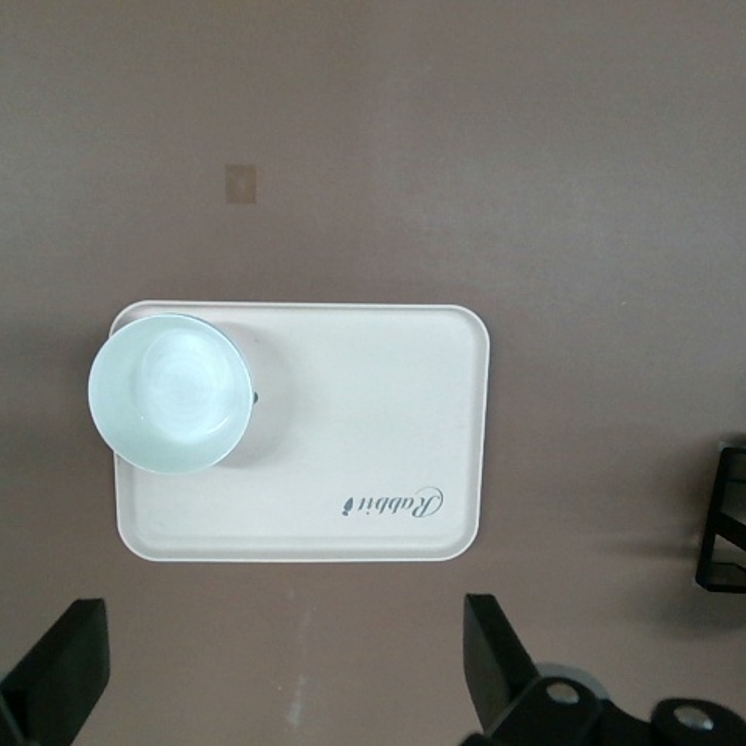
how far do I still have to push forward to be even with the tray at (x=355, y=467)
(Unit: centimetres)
Approximately 34.6 centimetres.

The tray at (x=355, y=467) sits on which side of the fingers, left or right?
Right.

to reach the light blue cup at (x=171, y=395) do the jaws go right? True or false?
False.

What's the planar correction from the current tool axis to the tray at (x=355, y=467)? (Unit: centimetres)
Right: 3.4 centimetres and down: 4.2 centimetres.

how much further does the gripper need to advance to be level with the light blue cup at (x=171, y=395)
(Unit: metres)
Approximately 0.320 metres.

